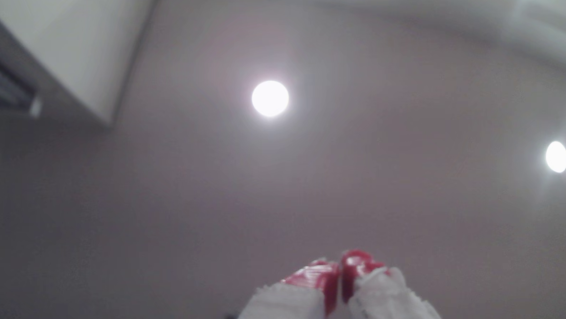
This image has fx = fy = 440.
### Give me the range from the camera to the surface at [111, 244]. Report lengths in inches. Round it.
About 44 inches.

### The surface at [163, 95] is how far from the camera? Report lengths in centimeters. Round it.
About 120 centimeters.

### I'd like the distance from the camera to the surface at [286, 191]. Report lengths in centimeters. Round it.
About 115 centimeters.

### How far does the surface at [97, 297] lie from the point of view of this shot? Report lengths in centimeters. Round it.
About 109 centimeters.

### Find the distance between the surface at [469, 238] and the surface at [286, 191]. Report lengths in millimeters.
About 527 millimeters.

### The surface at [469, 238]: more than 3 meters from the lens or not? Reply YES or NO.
NO.

